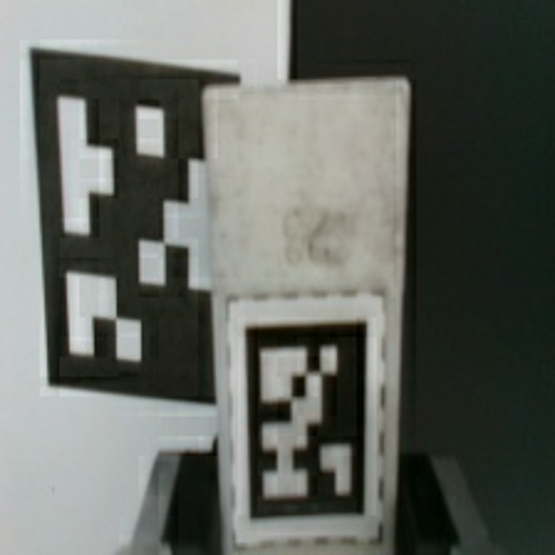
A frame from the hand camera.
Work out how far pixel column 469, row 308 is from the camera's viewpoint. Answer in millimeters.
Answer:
About 101 millimeters.
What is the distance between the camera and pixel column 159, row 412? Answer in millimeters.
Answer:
About 104 millimeters.
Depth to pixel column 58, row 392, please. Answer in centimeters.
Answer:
About 10.3 centimeters.
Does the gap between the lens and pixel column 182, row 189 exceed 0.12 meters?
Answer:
No.
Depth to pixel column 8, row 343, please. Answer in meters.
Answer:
About 0.100 meters.
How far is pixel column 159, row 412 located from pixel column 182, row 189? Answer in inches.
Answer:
About 1.4 inches.
